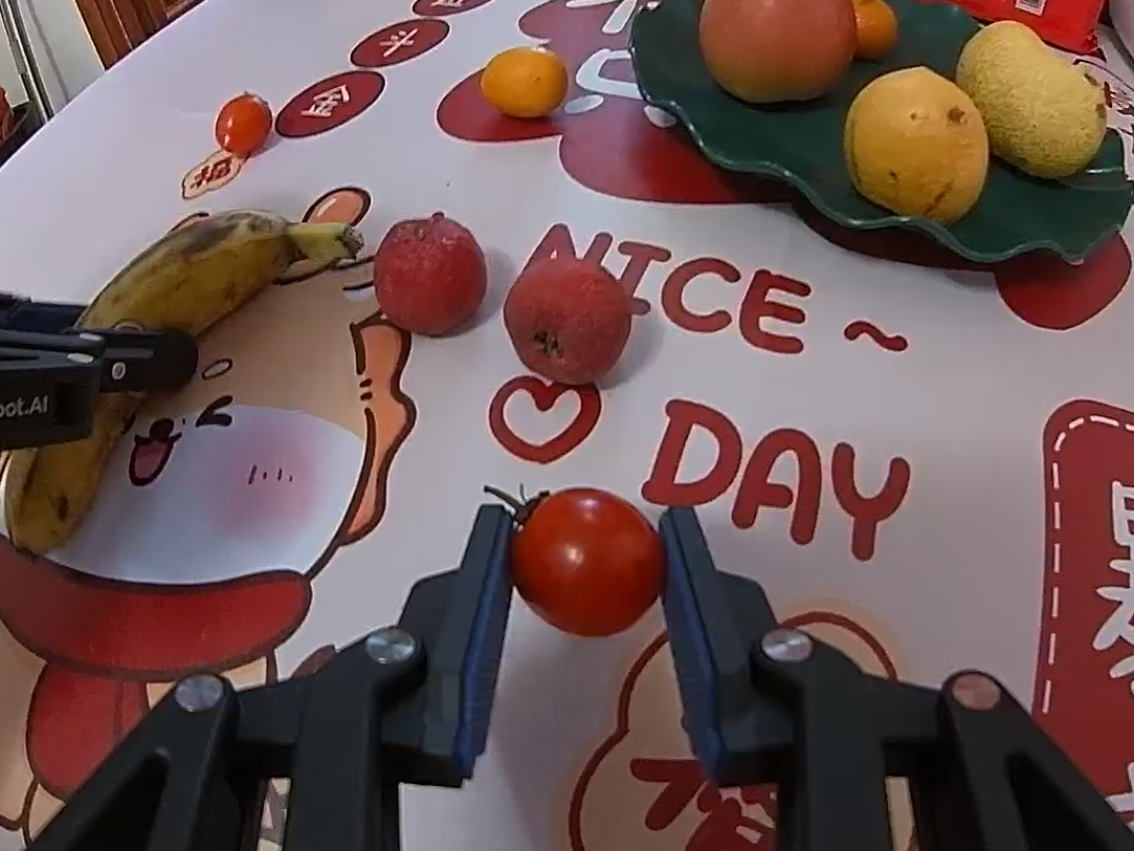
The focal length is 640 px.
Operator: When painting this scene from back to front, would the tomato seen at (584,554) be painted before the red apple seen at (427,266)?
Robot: no
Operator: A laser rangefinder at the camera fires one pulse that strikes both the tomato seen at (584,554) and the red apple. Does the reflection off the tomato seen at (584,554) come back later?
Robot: no
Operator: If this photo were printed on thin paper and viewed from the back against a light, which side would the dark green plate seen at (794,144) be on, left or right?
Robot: left
